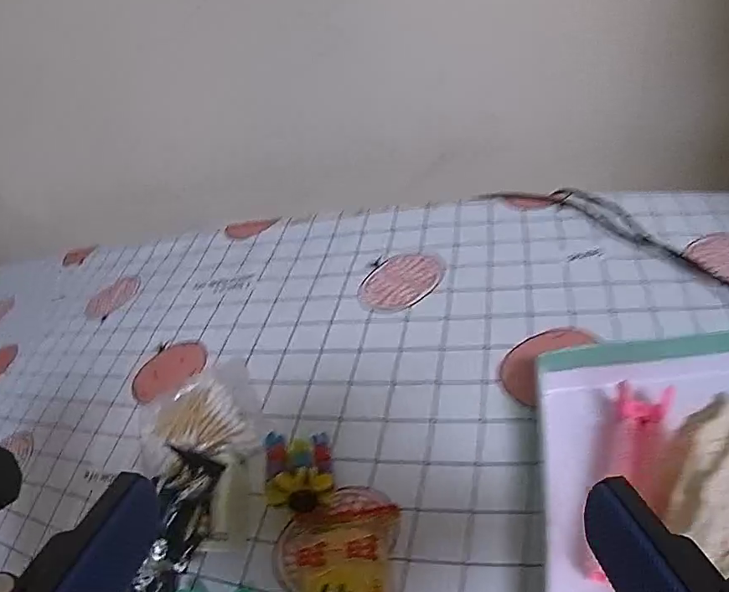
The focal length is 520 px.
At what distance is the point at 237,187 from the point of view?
2.012 feet

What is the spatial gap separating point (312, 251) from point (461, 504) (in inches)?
11.26

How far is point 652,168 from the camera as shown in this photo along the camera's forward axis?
46.5cm

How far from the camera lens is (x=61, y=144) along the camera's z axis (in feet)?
2.055

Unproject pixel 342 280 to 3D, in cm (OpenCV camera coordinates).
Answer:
(-1.8, -1.3, 42.8)

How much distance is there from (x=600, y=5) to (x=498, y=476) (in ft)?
1.338

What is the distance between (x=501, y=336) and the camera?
1.095ft

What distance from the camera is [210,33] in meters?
0.485

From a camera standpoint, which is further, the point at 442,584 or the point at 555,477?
the point at 555,477

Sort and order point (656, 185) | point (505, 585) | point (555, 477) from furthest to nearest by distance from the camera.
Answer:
point (656, 185)
point (555, 477)
point (505, 585)

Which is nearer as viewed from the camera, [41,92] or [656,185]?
[656,185]

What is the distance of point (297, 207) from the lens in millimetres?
613

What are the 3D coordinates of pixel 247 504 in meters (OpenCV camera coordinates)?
(-0.068, 0.121, 0.277)

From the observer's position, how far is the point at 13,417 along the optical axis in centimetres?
40.6

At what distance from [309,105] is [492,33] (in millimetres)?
205

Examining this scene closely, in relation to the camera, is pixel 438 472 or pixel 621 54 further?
pixel 621 54

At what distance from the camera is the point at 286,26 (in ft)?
1.532

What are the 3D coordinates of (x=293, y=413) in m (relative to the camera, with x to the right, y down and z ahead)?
(-0.047, 0.077, 0.330)

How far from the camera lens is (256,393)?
0.352 m

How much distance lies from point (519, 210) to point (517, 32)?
0.172 metres

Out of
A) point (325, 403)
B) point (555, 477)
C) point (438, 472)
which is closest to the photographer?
point (555, 477)

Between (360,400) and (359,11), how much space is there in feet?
1.184

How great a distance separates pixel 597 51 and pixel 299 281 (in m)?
0.352
